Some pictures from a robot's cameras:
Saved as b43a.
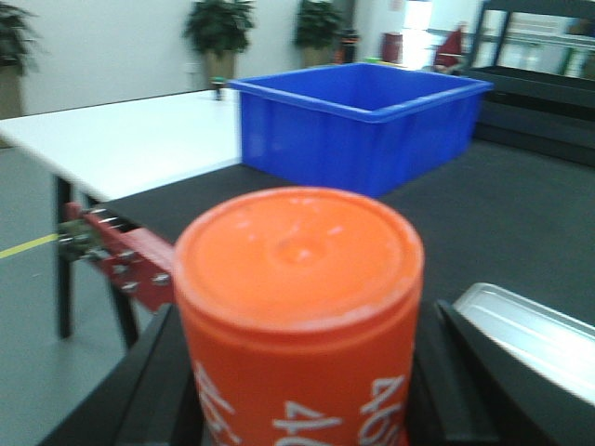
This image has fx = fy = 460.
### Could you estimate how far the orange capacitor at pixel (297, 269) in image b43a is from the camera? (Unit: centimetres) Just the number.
8.1

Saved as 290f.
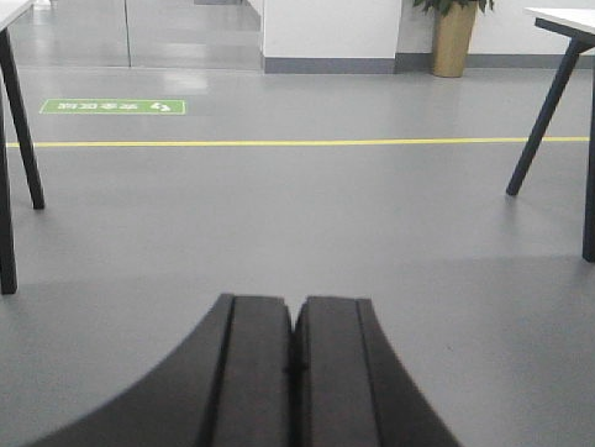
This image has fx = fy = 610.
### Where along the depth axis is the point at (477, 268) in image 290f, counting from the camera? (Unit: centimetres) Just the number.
200.2

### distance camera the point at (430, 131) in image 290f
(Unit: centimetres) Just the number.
332.5

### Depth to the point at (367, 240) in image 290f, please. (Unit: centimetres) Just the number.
212.8

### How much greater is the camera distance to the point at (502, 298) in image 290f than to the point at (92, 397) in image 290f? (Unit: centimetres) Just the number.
48.4

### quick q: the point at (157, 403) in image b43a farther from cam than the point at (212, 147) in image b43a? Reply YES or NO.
NO

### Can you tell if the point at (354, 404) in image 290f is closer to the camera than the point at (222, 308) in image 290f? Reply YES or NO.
YES

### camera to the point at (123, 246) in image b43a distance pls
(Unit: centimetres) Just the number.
69.6

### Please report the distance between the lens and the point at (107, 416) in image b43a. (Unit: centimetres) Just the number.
7.4

